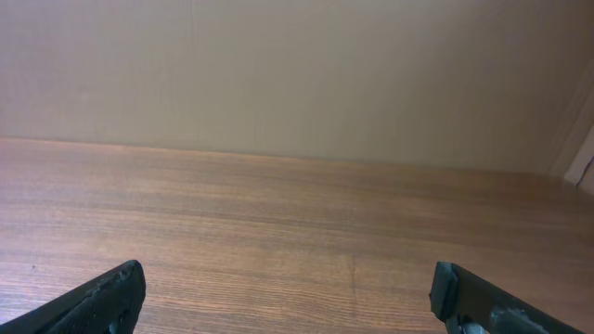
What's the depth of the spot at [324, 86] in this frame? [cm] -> 57.3 centimeters.
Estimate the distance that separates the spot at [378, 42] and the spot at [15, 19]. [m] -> 0.663 meters.
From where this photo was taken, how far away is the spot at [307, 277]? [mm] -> 338 millimeters.
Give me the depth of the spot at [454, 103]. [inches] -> 22.6 inches.
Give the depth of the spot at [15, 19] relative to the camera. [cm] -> 54.9 centimeters.
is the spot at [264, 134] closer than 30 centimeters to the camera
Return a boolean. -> False
